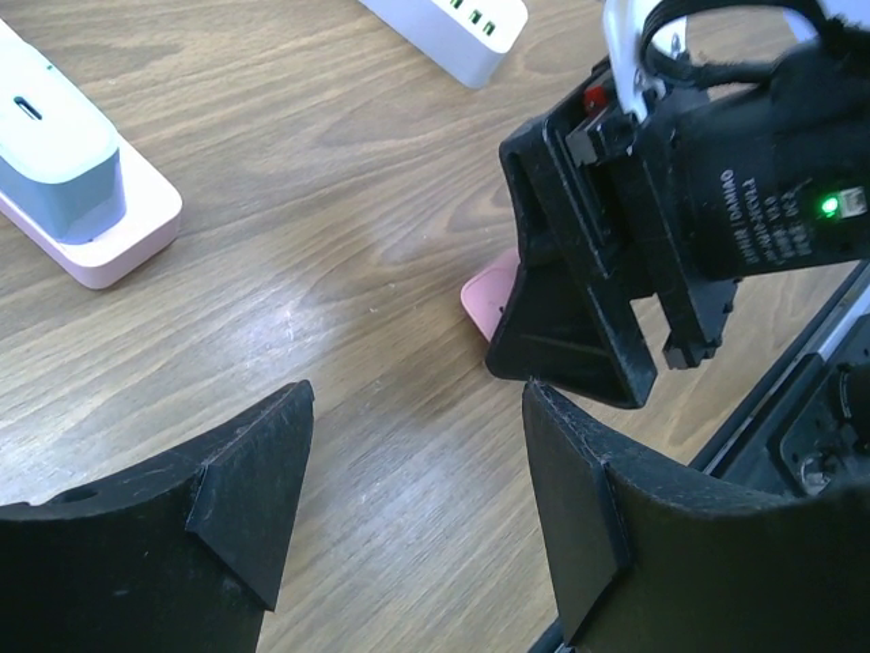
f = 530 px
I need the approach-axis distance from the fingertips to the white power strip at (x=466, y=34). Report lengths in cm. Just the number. 21.8
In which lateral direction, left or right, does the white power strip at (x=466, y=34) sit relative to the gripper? right
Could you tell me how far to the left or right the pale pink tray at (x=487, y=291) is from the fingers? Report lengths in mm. right by 28
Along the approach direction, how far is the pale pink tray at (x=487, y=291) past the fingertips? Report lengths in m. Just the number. 0.082
